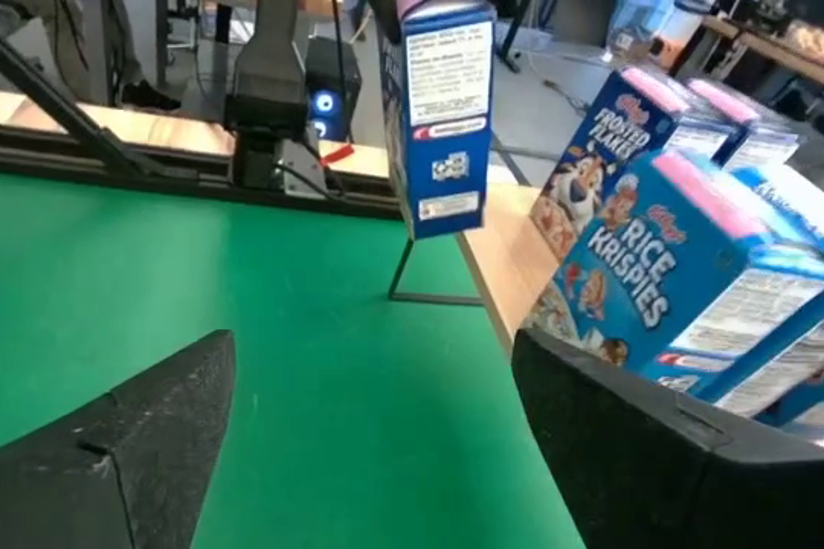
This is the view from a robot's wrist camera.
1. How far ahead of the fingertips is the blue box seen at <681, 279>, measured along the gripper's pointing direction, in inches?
about 3.1 inches
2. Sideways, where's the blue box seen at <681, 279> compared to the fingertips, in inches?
right: 4.7 inches
